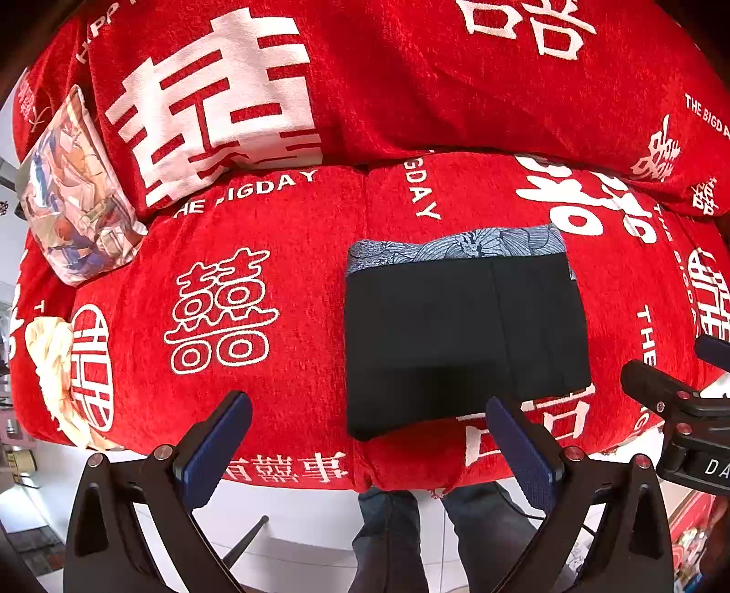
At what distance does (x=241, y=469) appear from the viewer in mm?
338

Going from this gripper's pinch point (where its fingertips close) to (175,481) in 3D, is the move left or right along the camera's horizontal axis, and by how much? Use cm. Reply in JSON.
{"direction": "left", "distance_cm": 5.8}

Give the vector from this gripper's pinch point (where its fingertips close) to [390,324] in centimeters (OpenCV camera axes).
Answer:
(2.4, -2.1, 15.0)

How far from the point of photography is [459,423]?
310 mm

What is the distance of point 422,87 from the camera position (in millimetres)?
291

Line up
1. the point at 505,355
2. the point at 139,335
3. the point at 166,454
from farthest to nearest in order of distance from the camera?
the point at 139,335 → the point at 505,355 → the point at 166,454

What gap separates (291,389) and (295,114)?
1.224ft

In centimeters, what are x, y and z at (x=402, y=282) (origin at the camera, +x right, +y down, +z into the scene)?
(3.6, -2.9, 28.5)

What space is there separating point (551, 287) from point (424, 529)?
834 millimetres

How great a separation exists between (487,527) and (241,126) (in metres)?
0.710

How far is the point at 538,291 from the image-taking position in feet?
0.867

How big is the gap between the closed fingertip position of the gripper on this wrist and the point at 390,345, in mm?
149

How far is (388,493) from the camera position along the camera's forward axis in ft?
1.872

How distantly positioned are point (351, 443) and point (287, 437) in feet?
0.270

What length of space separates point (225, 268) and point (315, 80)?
297mm

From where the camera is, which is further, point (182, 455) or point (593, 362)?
point (593, 362)

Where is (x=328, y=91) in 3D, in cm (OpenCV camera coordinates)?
(-5.2, -29.3, 29.2)

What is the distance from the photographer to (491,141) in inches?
15.00

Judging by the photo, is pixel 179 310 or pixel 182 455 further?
pixel 179 310

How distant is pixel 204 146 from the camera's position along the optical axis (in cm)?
33.0

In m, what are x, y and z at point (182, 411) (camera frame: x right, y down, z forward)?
(-0.271, 0.148, 0.332)

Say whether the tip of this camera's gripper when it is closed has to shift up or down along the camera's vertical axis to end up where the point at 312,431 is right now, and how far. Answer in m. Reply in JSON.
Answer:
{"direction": "down", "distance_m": 0.118}

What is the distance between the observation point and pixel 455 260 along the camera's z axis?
0.283m

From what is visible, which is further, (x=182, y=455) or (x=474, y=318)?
(x=474, y=318)

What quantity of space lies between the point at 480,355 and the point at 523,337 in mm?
51

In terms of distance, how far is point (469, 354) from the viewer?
10.37 inches

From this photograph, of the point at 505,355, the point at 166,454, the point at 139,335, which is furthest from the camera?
the point at 139,335
